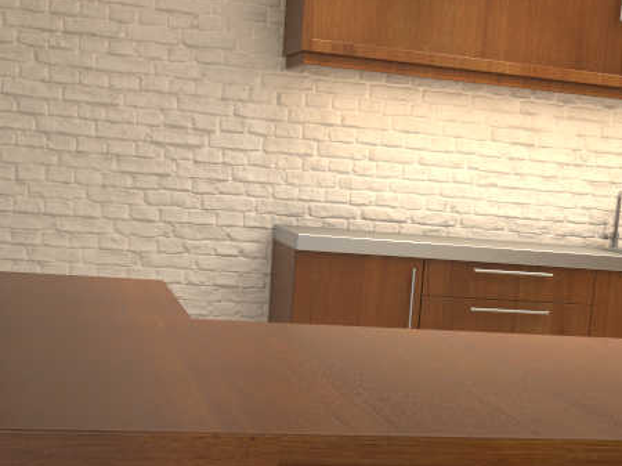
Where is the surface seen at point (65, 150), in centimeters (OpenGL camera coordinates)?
(-112, 36, -582)

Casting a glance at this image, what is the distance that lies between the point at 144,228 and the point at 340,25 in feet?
4.37

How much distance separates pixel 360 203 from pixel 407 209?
9.7 inches

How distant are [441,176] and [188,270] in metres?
1.36

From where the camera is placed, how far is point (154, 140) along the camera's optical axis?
5.89 meters

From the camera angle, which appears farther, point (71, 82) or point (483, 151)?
point (483, 151)

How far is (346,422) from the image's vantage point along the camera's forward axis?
160cm

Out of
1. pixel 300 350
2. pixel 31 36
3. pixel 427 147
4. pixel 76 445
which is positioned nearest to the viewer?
pixel 76 445

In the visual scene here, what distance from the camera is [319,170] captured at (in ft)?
19.9

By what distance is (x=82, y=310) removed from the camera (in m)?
2.49

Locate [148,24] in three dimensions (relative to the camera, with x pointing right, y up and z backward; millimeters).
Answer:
(-732, 937, -5849)

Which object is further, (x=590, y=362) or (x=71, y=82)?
(x=71, y=82)

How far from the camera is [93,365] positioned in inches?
74.4

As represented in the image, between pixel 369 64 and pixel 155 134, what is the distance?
107 centimetres

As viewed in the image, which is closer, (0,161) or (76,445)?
(76,445)

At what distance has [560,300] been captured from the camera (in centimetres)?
572

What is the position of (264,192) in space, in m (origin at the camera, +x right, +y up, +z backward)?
(-0.22, 0.19, -6.01)

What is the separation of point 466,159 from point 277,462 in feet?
15.8

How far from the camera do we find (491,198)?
6249 millimetres

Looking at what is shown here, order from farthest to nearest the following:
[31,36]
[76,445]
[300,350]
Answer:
[31,36] → [300,350] → [76,445]

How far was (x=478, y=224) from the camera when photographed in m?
6.24

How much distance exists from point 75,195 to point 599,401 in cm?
427

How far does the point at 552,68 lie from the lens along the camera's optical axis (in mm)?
5777
